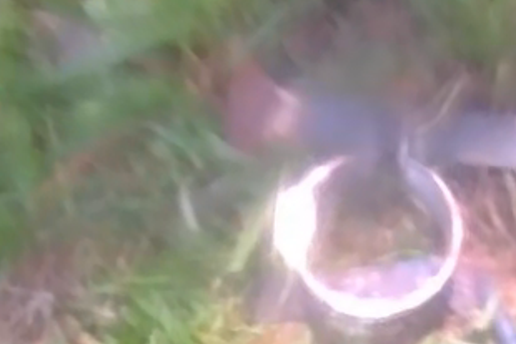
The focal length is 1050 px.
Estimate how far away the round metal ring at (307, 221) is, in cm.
51.5
